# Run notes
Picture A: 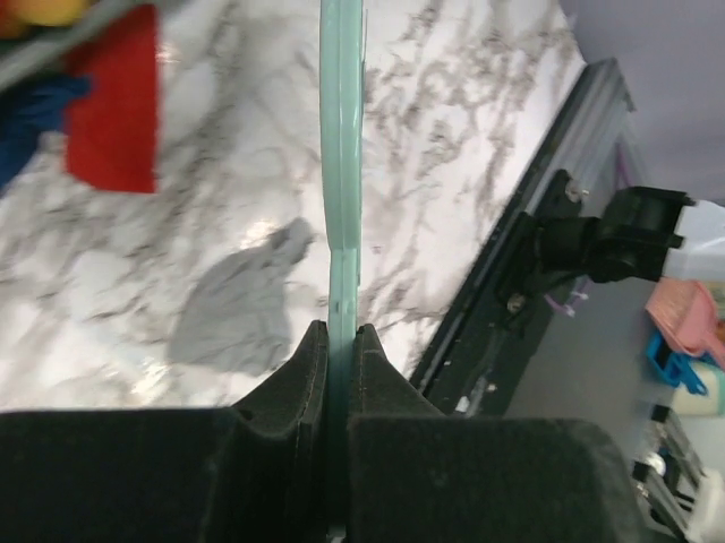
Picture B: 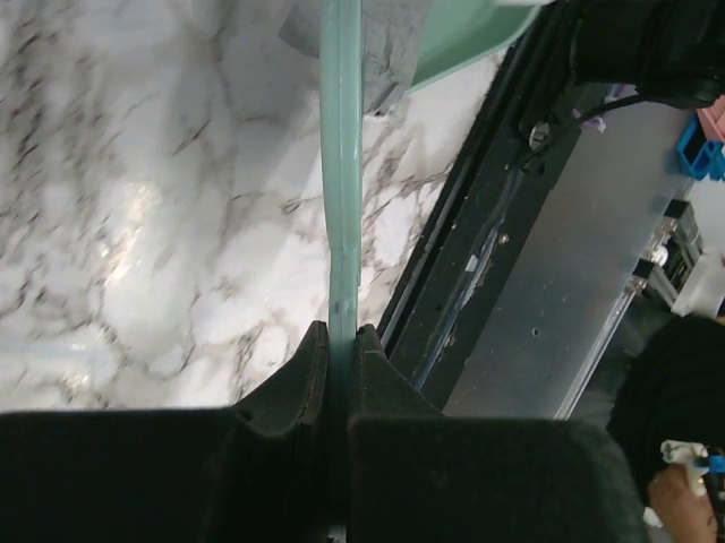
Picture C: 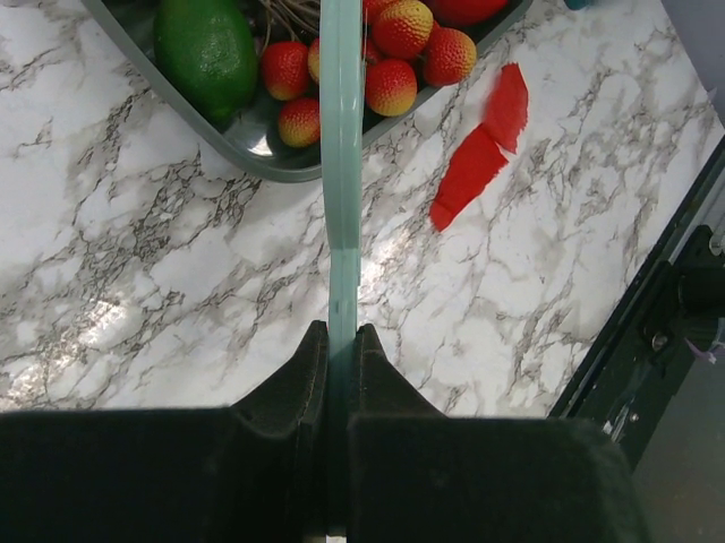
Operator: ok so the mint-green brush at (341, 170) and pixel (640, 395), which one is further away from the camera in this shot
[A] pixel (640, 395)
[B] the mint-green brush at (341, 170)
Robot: [A]
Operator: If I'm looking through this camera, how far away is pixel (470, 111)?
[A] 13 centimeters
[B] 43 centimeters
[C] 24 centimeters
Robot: [B]
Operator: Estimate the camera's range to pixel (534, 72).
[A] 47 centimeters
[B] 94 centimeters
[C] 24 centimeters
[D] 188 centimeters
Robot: [A]
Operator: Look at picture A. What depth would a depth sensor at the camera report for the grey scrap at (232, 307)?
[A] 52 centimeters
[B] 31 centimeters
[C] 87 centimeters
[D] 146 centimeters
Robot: [B]
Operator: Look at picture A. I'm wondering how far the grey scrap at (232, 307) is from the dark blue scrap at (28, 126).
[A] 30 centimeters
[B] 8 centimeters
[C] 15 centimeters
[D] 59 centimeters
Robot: [C]
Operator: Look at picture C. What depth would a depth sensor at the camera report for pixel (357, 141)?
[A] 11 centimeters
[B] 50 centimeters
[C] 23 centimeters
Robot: [A]
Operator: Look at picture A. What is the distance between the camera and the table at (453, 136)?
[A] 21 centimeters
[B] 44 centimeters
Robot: [B]
